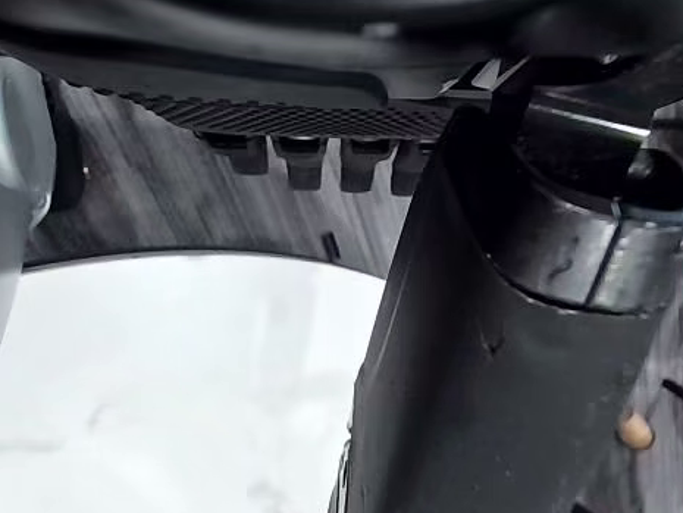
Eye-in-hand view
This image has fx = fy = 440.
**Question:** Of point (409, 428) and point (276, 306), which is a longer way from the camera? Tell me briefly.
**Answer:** Of point (409, 428) and point (276, 306), the one sitting further away is point (276, 306).

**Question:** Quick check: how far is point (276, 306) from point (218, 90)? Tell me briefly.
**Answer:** The 3D distance between point (276, 306) and point (218, 90) comes to 219mm.

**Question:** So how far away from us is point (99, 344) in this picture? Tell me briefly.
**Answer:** Point (99, 344) is at a depth of 239mm.

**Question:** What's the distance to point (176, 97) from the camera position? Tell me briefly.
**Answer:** The depth of point (176, 97) is 71mm.

